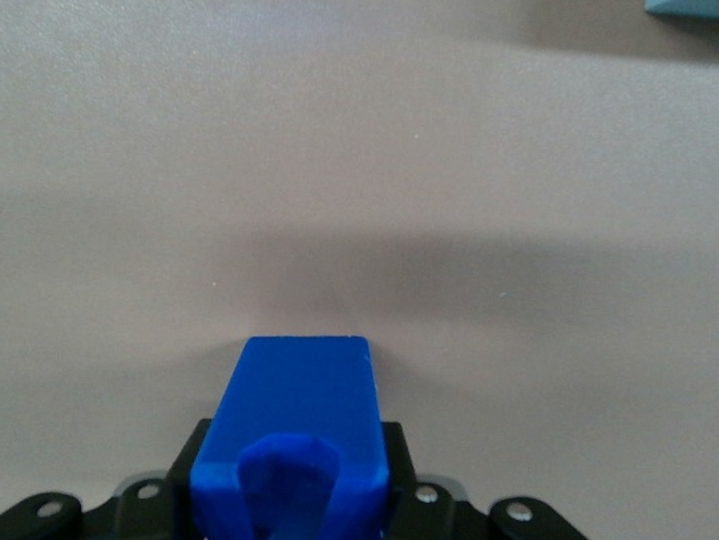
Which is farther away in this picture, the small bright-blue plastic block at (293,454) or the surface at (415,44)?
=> the surface at (415,44)
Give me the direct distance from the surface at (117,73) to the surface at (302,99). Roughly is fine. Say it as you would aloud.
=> six centimetres
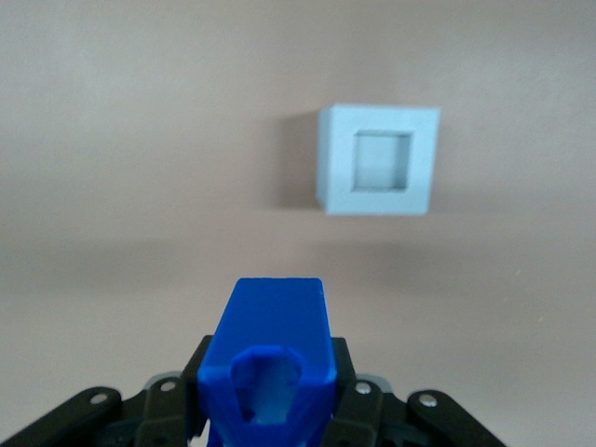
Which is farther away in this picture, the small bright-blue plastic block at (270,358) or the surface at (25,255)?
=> the surface at (25,255)
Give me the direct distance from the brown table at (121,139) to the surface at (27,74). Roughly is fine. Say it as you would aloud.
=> ten centimetres
